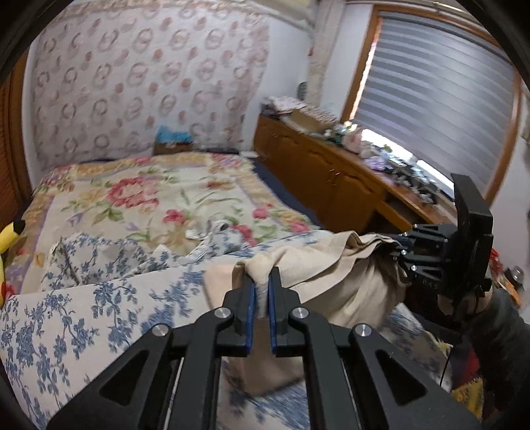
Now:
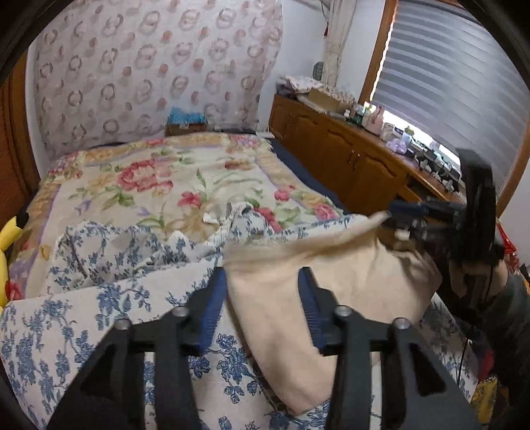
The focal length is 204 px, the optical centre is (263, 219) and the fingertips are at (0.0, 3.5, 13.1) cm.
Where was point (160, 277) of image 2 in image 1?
[146, 277]
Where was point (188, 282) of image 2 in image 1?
[168, 282]
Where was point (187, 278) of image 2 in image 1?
[169, 278]
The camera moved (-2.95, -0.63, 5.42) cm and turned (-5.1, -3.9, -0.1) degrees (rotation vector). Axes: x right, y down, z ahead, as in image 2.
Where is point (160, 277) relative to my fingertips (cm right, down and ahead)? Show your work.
Match in image 1: (146, 277)
Lens distortion: too large to triangulate
Estimated depth ≈ 19.5 cm
Right of the camera ≈ -11.2 cm
Down from the camera ≈ 6.3 cm
From the fingertips = (right, down, depth) - fingertips = (-11.2, 6.3, 19.5) - (0.0, 3.5, 13.1) = (-11.2, 2.8, 6.4) cm
Would the fingertips close on that exact spot? no
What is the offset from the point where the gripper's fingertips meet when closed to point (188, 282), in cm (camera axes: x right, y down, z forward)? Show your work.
Match in image 1: (168, 282)
Lens distortion: too large to triangulate
Estimated depth ≈ 20.0 cm
Right of the camera ≈ -8.0 cm
Down from the camera ≈ 6.7 cm
From the fingertips = (right, down, depth) - fingertips = (-8.0, 6.7, 20.0) - (0.0, 3.5, 13.1) = (-8.0, 3.2, 6.9) cm
Would the fingertips close on that exact spot? no
